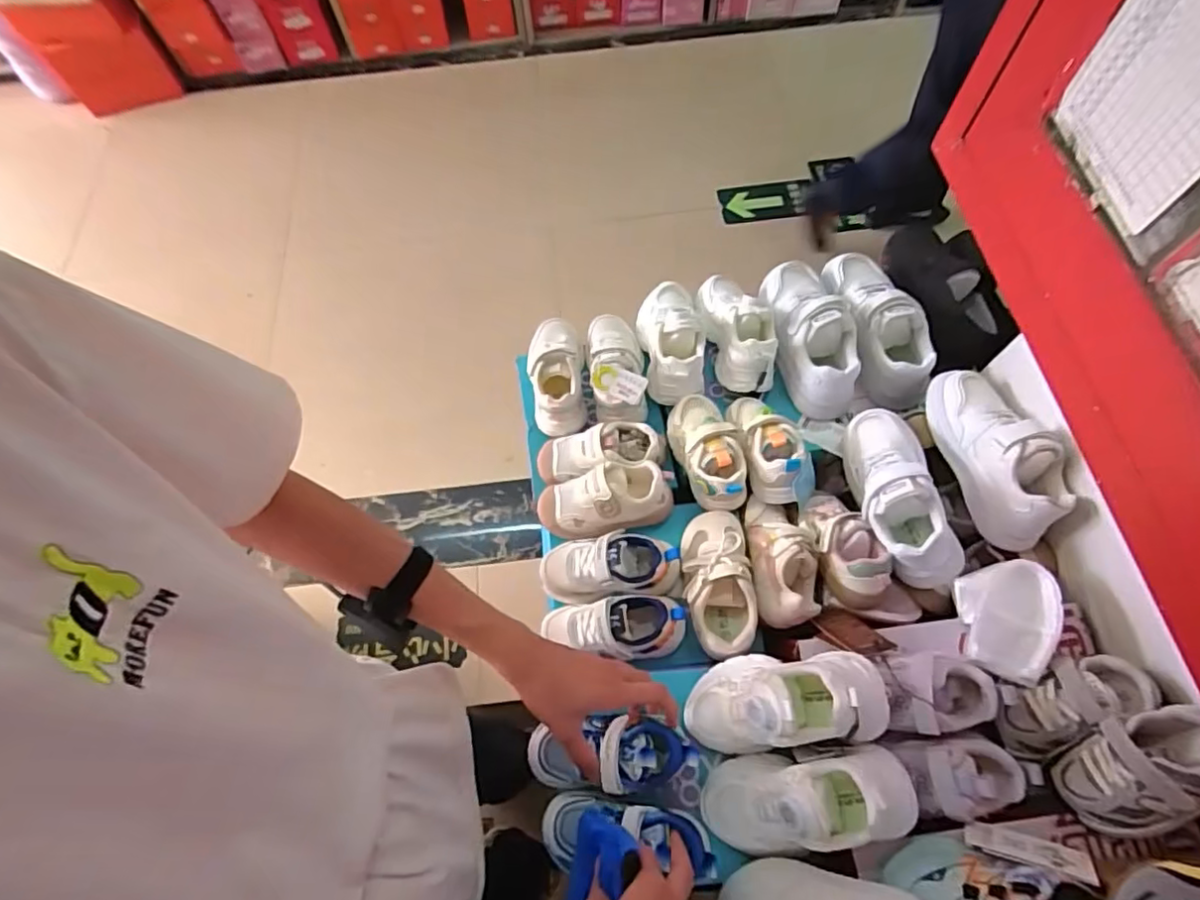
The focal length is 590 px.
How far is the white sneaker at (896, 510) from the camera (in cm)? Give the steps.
Edge pixels: (863, 411), (935, 590)
True size parallel to the image plane: about 21.8 cm
Size in the image = sqrt((935 - 863)^2 + (590 - 411)^2) = 193 px
Distance from the camera = focal length * true size / size in the image = 590 * 21.8 / 193 = 66.6 cm
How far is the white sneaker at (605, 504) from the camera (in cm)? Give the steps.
Edge pixels: (536, 512), (669, 484)
True size parallel to the image plane: about 16.9 cm
Size in the image = sqrt((669 - 536)^2 + (512 - 484)^2) = 136 px
Distance from the camera = focal length * true size / size in the image = 590 * 16.9 / 136 = 73.3 cm
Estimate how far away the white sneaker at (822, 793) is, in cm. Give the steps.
Edge pixels: (700, 811), (915, 793)
True size parallel to the image plane: about 19.4 cm
Size in the image = sqrt((915 - 700)^2 + (811 - 793)^2) = 216 px
Distance from the camera = focal length * true size / size in the image = 590 * 19.4 / 216 = 53.0 cm
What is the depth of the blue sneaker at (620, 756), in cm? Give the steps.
Edge pixels: (526, 751), (696, 751)
True size parallel to the image plane: about 16.7 cm
Size in the image = 696 - 526 = 170 px
Distance from the camera = focal length * true size / size in the image = 590 * 16.7 / 170 = 58.0 cm
